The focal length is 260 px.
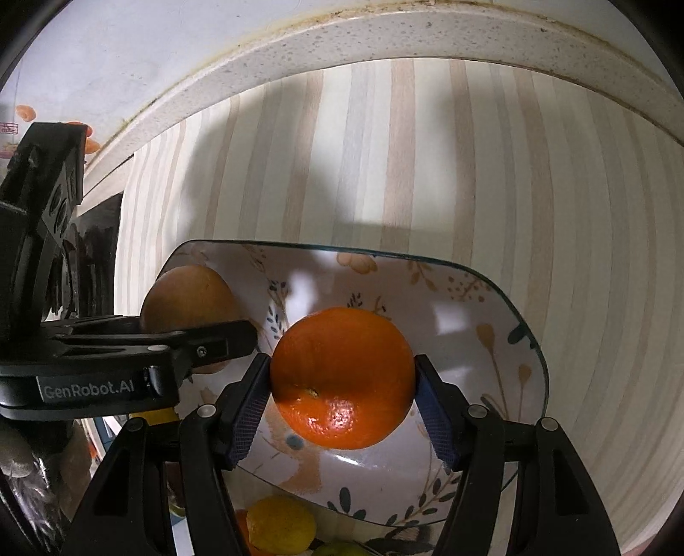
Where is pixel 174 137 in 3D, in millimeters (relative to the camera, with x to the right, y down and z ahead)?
(-183, -170, 214)

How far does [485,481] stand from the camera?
1.65 inches

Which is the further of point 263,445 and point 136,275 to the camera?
point 136,275

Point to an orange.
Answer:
(342, 377)

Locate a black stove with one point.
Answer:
(94, 256)

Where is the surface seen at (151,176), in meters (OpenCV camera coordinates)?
(-0.220, -0.134, 0.230)

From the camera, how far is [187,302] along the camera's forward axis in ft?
0.39

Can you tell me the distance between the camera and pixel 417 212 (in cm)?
13.1

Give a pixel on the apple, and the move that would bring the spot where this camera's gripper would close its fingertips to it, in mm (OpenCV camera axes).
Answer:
[187,299], offset (-79, -32, -9)

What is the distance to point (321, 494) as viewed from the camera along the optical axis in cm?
13.5

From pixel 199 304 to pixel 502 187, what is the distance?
0.557ft

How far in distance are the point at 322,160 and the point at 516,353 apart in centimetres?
15.0

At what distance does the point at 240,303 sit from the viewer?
16.6 cm

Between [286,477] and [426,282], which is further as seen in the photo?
[286,477]

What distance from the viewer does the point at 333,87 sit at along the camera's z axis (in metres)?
0.14

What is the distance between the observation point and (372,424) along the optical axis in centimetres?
8.9

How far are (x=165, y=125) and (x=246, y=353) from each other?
0.28 meters

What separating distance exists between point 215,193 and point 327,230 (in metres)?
0.11

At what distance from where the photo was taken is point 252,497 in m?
0.20
